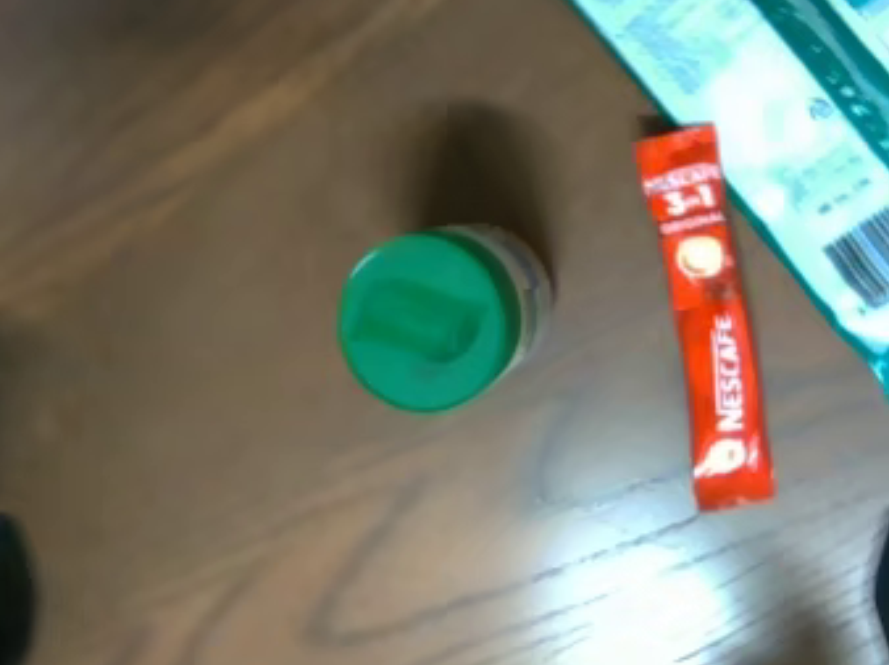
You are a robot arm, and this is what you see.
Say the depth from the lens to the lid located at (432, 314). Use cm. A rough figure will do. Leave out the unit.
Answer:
31
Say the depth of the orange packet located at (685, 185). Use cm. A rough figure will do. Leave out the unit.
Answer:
34
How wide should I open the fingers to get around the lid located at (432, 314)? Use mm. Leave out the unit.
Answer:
67
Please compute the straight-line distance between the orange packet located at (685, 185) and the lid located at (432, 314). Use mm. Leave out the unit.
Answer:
115
